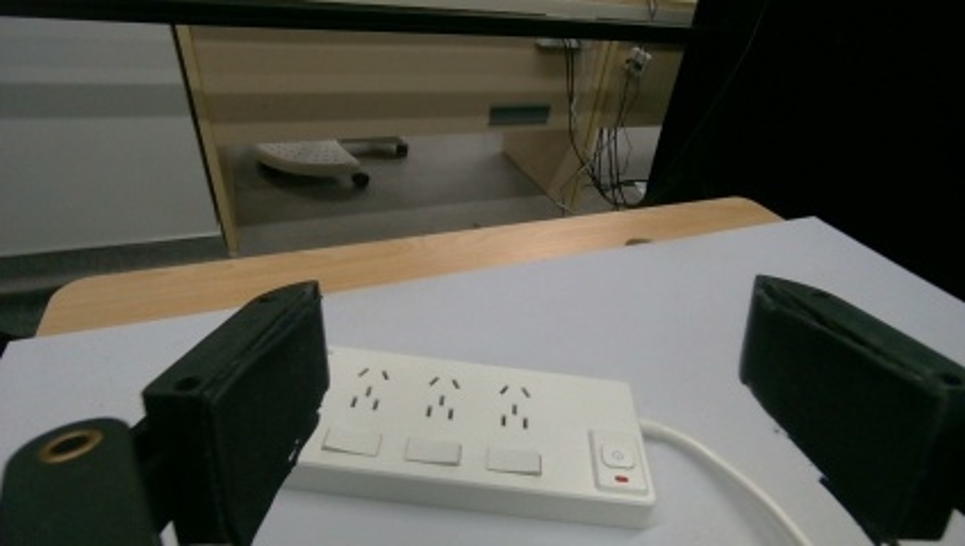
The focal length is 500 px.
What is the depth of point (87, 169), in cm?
116.2
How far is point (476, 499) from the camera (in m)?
0.262
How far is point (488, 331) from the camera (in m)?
0.386
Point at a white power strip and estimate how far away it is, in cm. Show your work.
Position in the image: (451, 435)
Endpoints: (469, 508), (486, 368)
Apparent span = √((486 − 469)² + (508 − 368)²) = 141 px
True span ≈ 8.4 cm
Distance = focal length × true span ÷ apparent span = 500 × 8.4 ÷ 141 = 29.8 cm
